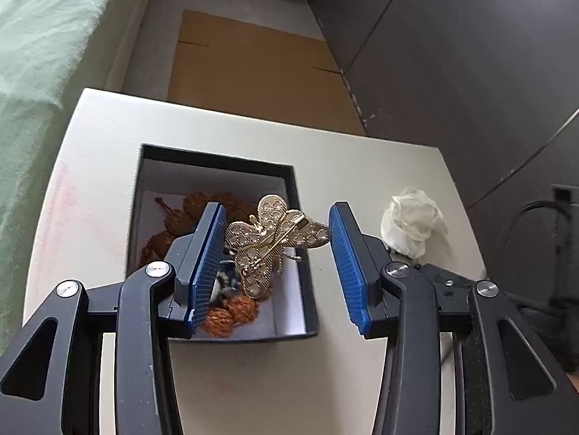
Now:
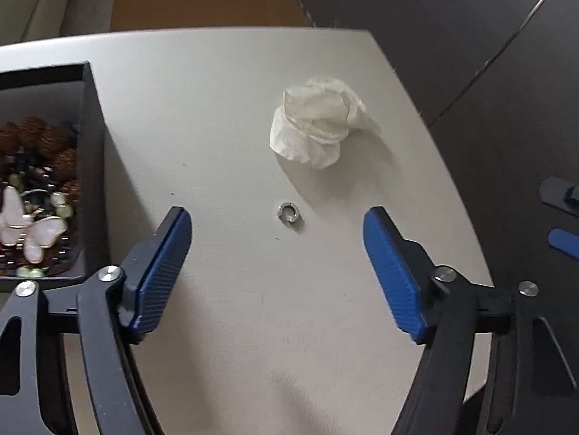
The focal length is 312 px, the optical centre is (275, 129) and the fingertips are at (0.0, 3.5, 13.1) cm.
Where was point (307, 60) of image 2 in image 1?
[390, 167]
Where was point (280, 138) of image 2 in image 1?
[390, 235]
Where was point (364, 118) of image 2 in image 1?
[439, 223]
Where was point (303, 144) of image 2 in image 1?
[404, 240]
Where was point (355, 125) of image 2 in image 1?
[432, 227]
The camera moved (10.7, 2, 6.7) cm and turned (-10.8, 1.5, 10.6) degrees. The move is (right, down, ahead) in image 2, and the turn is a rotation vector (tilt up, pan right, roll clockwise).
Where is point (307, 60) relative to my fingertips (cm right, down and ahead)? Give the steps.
Same point in image 1: (390, 167)
Lens distortion: too large to triangulate
Depth by eye: about 27.5 cm
Right of the camera = (x - centre x) * depth / focal length = (307 - 275) * 27.5 / 312 = 2.8 cm
Down from the camera = (y - centre y) * depth / focal length = (60 - 129) * 27.5 / 312 = -6.1 cm
Offset = (right, down, depth) - fingertips = (2.8, -6.1, 27.5) - (0.0, 3.5, 13.1) = (2.8, -9.6, 14.4) cm
Would closing now pinch that exact spot? no
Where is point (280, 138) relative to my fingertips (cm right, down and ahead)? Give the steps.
Same point in image 1: (390, 235)
Lens distortion: too large to triangulate
Depth by eye: about 21.2 cm
Right of the camera = (x - centre x) * depth / focal length = (280 - 275) * 21.2 / 312 = 0.3 cm
Down from the camera = (y - centre y) * depth / focal length = (138 - 129) * 21.2 / 312 = 0.6 cm
Offset = (right, down, depth) - fingertips = (0.3, 0.6, 21.2) - (0.0, 3.5, 13.1) = (0.3, -2.9, 8.1) cm
Would closing now pinch that exact spot? no
